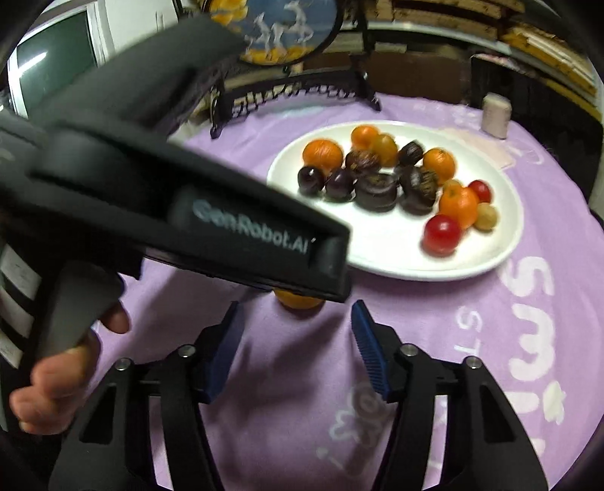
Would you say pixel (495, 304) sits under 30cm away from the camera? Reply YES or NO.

YES

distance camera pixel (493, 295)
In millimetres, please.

around 126mm

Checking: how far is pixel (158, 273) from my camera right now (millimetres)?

around 194mm

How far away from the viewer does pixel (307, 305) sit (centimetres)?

around 14.3cm

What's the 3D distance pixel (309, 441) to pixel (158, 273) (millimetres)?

around 191mm

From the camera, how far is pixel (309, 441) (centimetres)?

around 9.4cm

